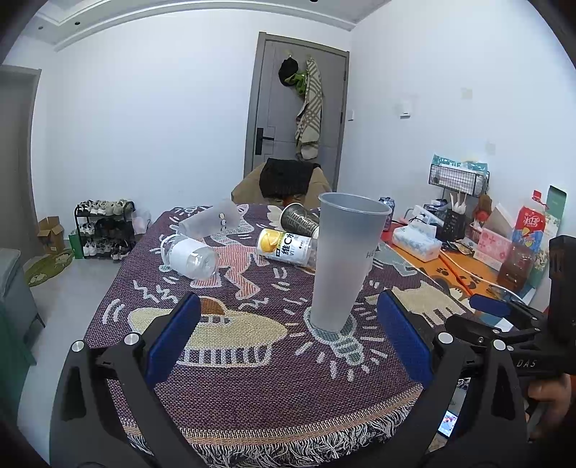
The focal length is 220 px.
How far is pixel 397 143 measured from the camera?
127.1cm

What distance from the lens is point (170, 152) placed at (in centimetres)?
162.5

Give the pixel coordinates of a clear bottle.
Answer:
(191, 256)

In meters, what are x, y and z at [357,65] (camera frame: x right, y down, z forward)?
(0.638, -1.525, 1.558)

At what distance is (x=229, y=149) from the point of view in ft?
5.818

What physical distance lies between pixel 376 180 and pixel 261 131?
1041 mm

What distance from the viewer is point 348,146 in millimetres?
1881

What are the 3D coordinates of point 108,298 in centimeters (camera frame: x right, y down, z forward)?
(-29.0, 11.0, 25.6)

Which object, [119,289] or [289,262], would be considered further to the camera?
[289,262]

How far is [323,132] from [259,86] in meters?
0.724

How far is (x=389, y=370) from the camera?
22.6 cm

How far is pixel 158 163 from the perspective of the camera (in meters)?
1.625

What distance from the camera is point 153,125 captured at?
58.58 inches

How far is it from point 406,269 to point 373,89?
5.221ft

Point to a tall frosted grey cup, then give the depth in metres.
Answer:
[342,263], 0.247 metres

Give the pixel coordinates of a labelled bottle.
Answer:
(284, 247)

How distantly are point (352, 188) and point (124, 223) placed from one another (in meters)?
2.035

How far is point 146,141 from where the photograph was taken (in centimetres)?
151.8

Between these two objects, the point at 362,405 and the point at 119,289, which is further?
the point at 119,289

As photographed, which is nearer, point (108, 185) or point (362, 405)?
point (362, 405)
